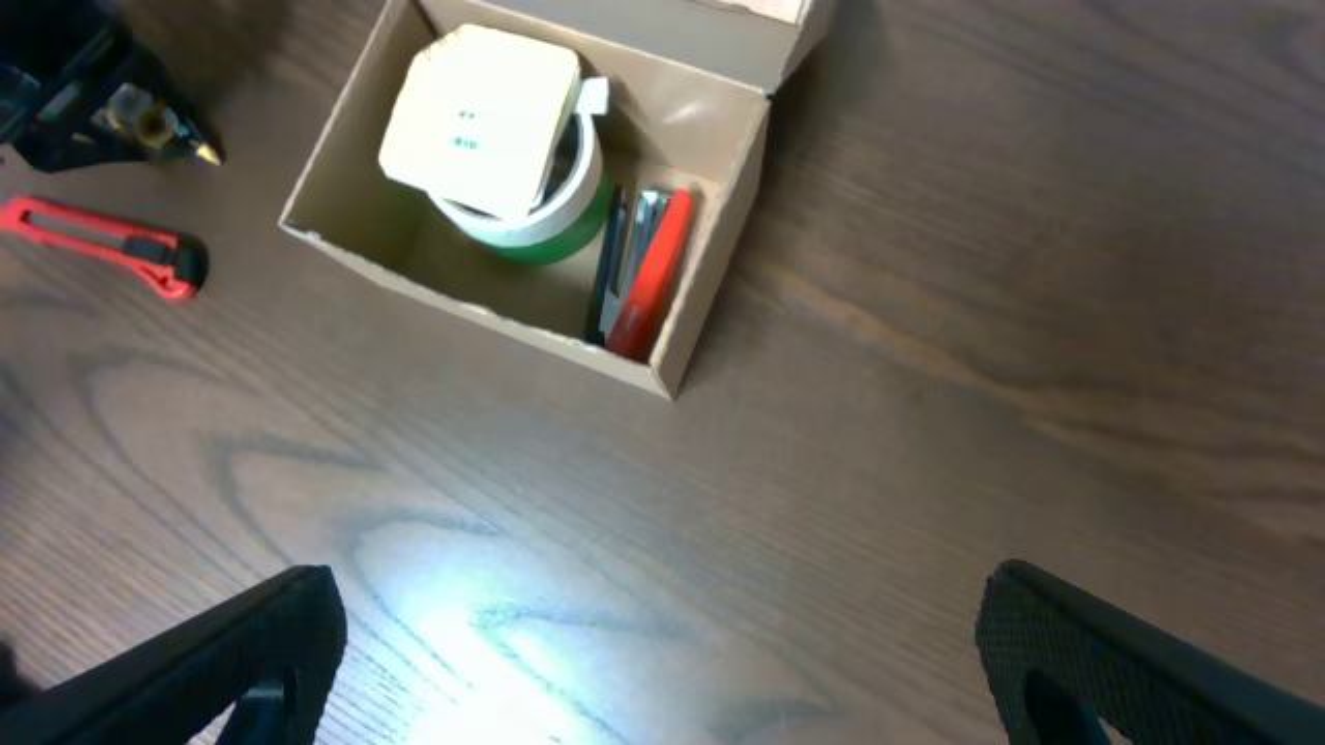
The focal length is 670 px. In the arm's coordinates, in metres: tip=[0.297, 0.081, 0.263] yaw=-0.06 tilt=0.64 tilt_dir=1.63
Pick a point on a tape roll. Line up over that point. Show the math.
Tape roll: pixel (543, 214)
Going straight down, the gripper lands at: (702, 539)
Error right in the image ≈ -0.073 m
Error up in the image ≈ 0.153 m
Image right, in the arm's axes = (cos(yaw), sin(yaw)) = (cos(-0.06), sin(-0.06)) = (0.998, -0.060)
Image up, in the arm's axes = (-sin(yaw), cos(yaw)) = (0.060, 0.998)
Move = error right * image right + error up * image up = -0.073 * (0.998, -0.060) + 0.153 * (0.060, 0.998) = (-0.064, 0.157) m
New position = tip + move = (0.297, 0.081) + (-0.064, 0.157) = (0.233, 0.238) m
Length of the move = sqrt((-0.064)^2 + 0.157^2) = 0.170 m
Lined up before the move (within 0.02 m)? 0.170 >= 0.02, so no
